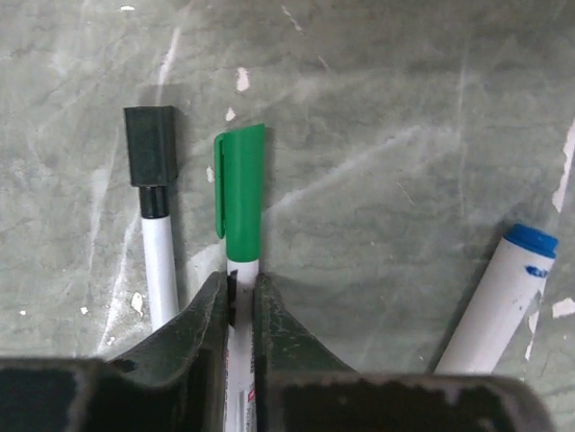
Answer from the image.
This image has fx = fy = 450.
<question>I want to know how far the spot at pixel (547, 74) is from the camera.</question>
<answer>13.5 cm.</answer>
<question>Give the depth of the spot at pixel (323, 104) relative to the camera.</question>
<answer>13.8 cm.</answer>
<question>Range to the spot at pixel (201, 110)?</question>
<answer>13.8 cm.</answer>
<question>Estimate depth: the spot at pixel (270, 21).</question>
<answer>13.2 cm.</answer>
